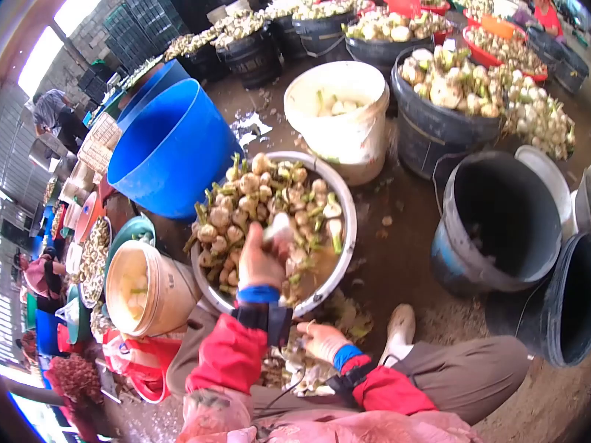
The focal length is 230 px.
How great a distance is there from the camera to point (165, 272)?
0.583 meters

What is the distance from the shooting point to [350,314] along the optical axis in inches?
24.35

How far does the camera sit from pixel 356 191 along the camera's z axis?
0.839 m

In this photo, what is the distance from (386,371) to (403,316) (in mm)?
281

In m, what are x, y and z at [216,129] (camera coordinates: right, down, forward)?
(-0.308, -0.348, 0.783)

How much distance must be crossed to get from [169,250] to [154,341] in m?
0.647

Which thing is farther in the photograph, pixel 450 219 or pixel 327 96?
pixel 327 96

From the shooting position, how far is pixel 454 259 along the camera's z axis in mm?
408

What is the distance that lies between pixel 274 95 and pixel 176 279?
1.087 m

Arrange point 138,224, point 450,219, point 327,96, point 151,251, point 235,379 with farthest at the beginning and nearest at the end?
point 138,224, point 327,96, point 151,251, point 450,219, point 235,379

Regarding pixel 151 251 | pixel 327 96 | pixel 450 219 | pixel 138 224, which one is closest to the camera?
pixel 450 219

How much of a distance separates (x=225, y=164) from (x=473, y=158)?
81.9 centimetres

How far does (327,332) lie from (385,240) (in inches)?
16.38

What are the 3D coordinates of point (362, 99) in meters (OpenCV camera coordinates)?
(0.252, -0.471, 0.755)

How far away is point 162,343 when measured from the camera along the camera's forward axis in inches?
20.74

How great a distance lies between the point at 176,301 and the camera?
0.589 m

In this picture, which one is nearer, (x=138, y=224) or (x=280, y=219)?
(x=280, y=219)

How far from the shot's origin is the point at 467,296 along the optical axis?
1.755 feet

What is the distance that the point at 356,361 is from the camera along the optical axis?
34.8cm

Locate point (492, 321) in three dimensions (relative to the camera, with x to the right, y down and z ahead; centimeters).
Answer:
(58.2, 31.0, 43.3)

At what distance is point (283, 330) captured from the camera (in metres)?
0.313

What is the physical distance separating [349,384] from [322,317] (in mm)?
293

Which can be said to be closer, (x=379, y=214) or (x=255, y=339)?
(x=255, y=339)
